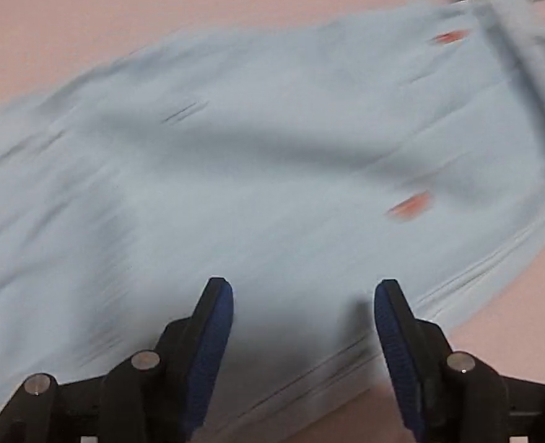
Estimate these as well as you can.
Work out whether pixel (88, 251) or pixel (389, 151) is the more distant one. Answer: pixel (389, 151)
Distance of pixel (7, 289) from the lens, in cm? Answer: 13.8
What's the distance from my viewpoint to pixel (35, 357), in cm? Answer: 13.0
Out of pixel (113, 318) and pixel (327, 162), which one is the farther away? Answer: pixel (327, 162)
Distance of pixel (49, 364) from the lens, in cm? Answer: 13.0
